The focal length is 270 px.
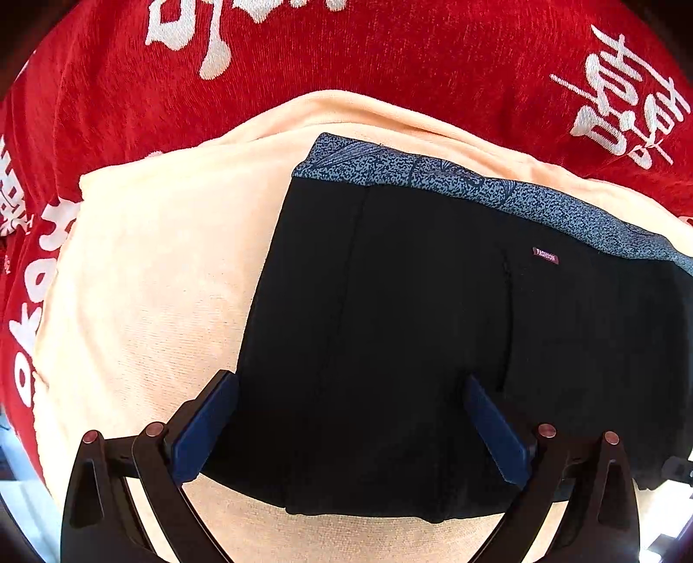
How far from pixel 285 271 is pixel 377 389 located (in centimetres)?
7.1

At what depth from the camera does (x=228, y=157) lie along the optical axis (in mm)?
184

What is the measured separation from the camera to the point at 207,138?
0.199 m

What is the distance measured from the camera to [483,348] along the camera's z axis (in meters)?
0.112

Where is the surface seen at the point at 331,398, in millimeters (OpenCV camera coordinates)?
(-7, 44, 107)

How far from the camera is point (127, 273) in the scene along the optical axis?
0.152 meters

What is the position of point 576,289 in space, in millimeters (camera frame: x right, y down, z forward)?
(143, -3, 121)

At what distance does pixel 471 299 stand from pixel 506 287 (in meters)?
0.024

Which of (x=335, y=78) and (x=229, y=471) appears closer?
(x=229, y=471)

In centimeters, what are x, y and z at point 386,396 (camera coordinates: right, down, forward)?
(1.6, 4.4, 10.6)

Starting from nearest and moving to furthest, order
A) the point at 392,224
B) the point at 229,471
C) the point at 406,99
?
the point at 229,471 < the point at 392,224 < the point at 406,99

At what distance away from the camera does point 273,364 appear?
0.373 ft

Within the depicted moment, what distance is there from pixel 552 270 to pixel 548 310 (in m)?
0.027

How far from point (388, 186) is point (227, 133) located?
6.46 inches

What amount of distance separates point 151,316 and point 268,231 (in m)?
0.097

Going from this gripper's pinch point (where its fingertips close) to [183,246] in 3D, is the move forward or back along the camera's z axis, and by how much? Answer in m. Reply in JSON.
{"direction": "forward", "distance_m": 0.026}

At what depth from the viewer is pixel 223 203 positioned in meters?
0.167

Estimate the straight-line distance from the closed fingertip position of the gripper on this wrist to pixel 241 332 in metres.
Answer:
0.059

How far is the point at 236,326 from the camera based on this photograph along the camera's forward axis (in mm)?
136

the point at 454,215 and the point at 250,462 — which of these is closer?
the point at 250,462

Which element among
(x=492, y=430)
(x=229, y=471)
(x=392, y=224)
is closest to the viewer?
(x=492, y=430)

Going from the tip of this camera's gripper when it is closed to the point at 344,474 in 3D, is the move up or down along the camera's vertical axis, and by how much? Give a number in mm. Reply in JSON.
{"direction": "down", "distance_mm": 43}

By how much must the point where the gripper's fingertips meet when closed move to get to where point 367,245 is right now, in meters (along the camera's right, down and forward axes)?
(0.010, -0.059, 0.000)

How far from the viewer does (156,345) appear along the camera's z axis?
13.3cm

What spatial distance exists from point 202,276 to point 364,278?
0.100m

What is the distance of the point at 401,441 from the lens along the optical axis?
0.100 m
